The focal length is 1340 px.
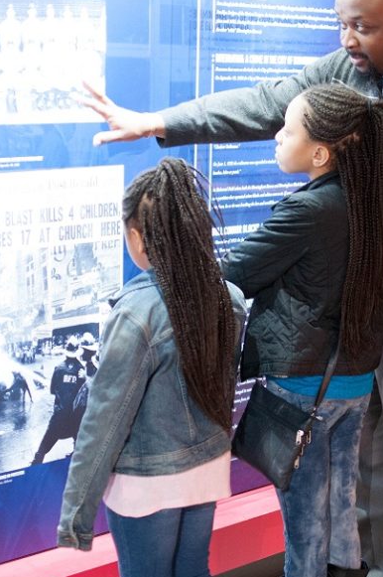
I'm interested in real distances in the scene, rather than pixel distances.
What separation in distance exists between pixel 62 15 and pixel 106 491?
1.30 metres

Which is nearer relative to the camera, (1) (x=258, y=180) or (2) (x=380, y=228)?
(2) (x=380, y=228)

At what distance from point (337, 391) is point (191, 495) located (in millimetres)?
453

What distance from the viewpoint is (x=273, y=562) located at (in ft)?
13.7

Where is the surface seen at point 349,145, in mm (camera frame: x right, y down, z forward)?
(359, -324, 3054)

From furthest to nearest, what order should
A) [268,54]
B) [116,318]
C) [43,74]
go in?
[268,54] → [43,74] → [116,318]

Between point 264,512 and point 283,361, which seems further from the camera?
point 264,512

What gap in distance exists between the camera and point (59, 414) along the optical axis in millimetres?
3703

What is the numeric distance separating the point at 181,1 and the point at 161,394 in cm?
142

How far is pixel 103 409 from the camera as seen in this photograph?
113 inches

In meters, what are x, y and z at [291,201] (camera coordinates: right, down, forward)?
(0.23, -0.20, 3.04)

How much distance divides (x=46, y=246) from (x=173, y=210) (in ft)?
2.57

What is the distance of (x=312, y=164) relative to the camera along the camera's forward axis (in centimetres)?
308

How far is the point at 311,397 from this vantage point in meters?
3.12

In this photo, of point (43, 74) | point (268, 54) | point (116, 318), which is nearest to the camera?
point (116, 318)

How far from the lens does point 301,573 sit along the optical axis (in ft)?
10.4

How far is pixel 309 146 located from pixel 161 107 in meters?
0.87

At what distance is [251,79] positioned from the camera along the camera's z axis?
4.15 m

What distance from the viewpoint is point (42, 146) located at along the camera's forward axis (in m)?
3.54

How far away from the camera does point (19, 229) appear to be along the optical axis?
3.51 meters

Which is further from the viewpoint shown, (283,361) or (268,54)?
(268,54)

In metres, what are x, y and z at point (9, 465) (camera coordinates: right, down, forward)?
(-0.49, 0.47, 3.58)

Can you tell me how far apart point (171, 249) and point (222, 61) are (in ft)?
4.30
